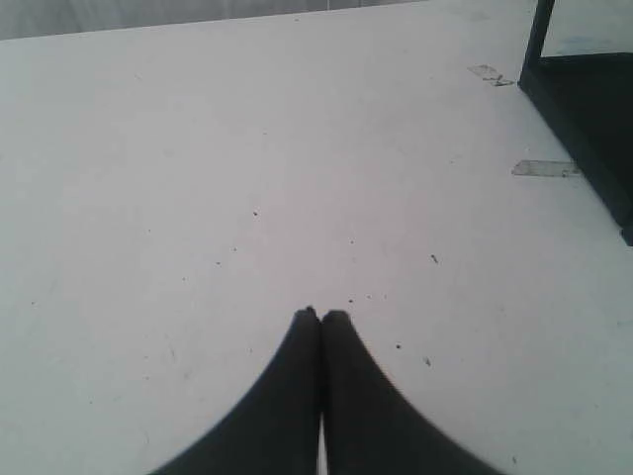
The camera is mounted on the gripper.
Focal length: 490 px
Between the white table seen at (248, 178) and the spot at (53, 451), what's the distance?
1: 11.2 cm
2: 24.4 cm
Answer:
2
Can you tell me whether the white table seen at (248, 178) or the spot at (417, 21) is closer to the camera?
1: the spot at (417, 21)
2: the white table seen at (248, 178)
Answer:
2
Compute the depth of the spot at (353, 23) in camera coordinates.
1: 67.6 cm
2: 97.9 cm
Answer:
1
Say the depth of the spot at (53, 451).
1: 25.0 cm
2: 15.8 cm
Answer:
1
